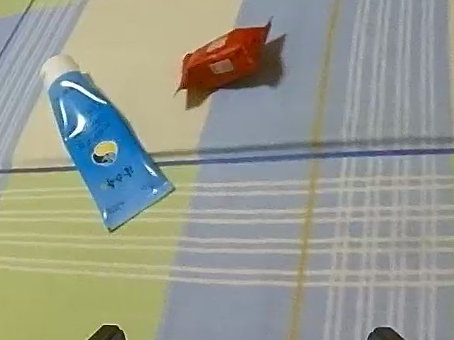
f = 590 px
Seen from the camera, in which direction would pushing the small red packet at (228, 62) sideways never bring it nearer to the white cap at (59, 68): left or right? right
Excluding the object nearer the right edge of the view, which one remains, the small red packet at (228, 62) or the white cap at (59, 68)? the white cap
